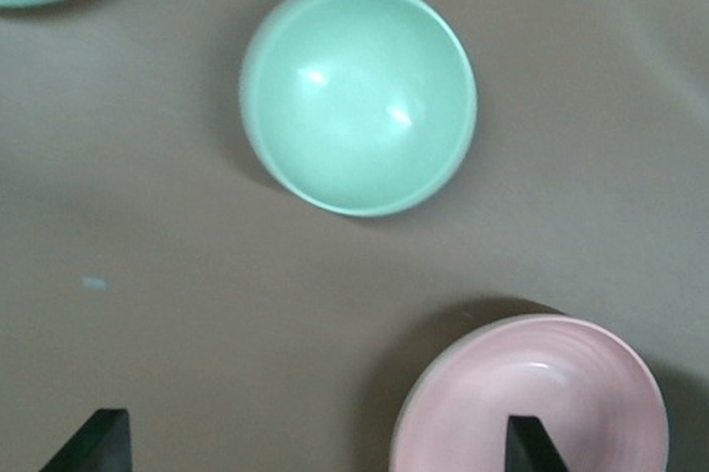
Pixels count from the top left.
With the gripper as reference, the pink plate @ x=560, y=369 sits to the right.
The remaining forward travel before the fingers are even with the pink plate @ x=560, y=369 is 27.5 centimetres.
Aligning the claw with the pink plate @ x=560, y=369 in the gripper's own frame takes 15.0 centimetres right and 7.5 centimetres down.
